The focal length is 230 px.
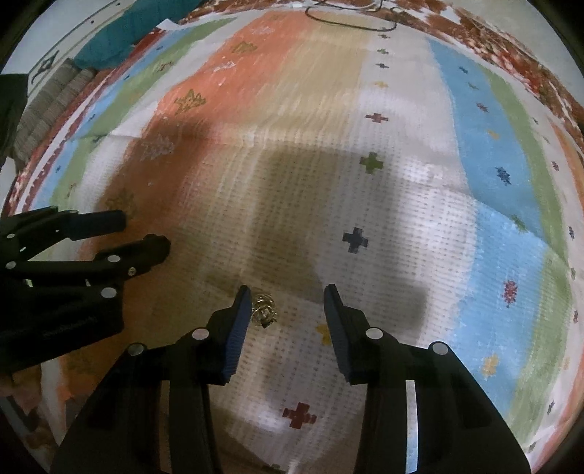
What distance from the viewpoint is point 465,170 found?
141 mm

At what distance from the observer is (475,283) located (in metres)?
0.112

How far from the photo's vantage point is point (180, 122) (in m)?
0.182

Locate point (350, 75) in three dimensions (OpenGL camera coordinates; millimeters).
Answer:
(62, 173, -185)

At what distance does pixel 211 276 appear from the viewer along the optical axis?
136 mm

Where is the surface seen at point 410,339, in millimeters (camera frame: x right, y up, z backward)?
(71, -60, -110)

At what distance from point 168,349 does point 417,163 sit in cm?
18.6

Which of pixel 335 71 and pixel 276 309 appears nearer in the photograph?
pixel 276 309

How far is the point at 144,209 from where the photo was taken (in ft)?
0.504

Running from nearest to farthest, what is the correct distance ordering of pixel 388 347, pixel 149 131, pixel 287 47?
pixel 388 347 < pixel 149 131 < pixel 287 47

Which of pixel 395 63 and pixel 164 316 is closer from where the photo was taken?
pixel 164 316

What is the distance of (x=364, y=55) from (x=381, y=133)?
0.153 metres

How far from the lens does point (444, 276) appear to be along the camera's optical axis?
0.387ft

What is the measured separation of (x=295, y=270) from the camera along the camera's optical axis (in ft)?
0.436

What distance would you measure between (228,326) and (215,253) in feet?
0.225

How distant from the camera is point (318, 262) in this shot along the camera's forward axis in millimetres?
133

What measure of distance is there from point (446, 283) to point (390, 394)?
0.100m

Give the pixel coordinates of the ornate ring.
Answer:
(263, 311)
